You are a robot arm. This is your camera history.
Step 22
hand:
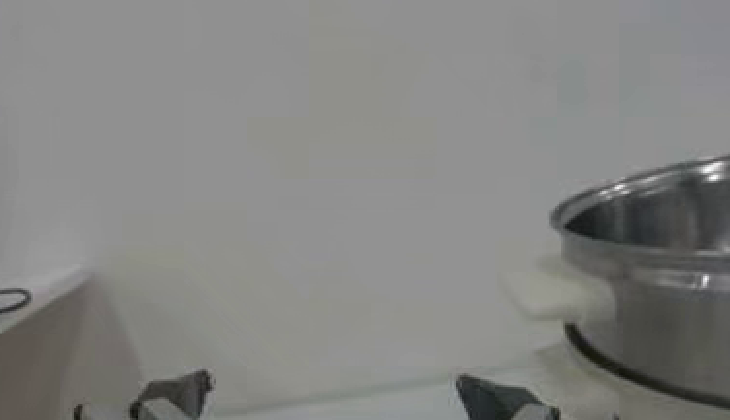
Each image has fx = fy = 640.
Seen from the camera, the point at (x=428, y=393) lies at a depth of 698 millimeters.
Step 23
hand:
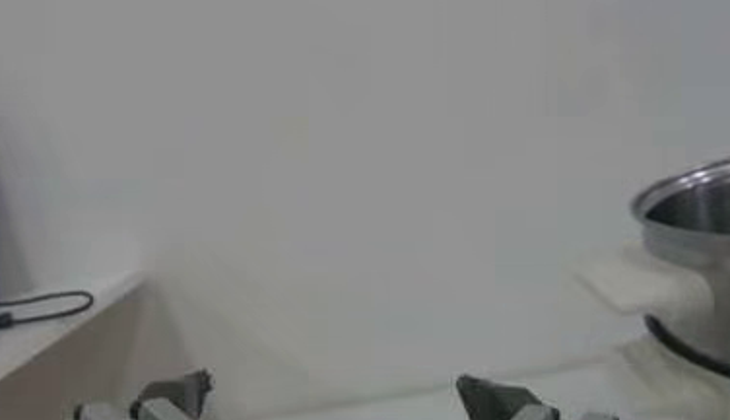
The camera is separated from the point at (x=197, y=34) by 711 millimeters.
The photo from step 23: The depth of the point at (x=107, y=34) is 722 millimeters.
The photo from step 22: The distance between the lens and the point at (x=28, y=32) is 712 millimeters.
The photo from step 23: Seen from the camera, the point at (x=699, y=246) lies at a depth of 334 millimeters.
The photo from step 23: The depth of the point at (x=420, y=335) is 721 millimeters.
